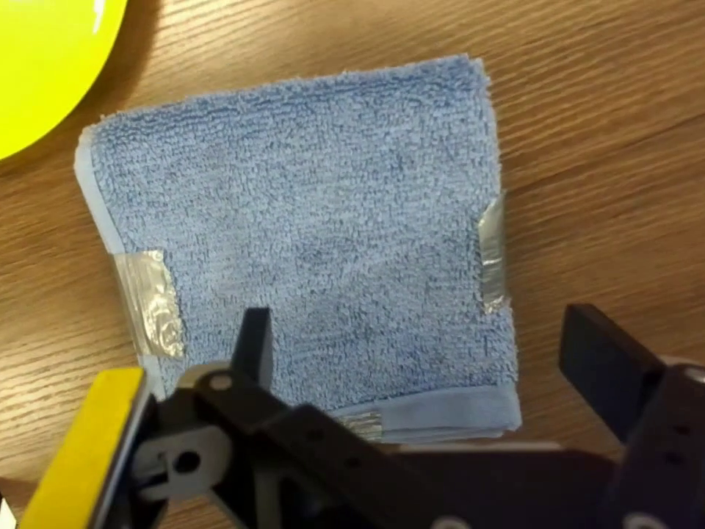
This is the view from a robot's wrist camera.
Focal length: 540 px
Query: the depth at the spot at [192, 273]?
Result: About 234 millimeters
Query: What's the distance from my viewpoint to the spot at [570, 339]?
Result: About 161 millimeters
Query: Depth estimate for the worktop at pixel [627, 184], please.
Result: About 251 millimeters
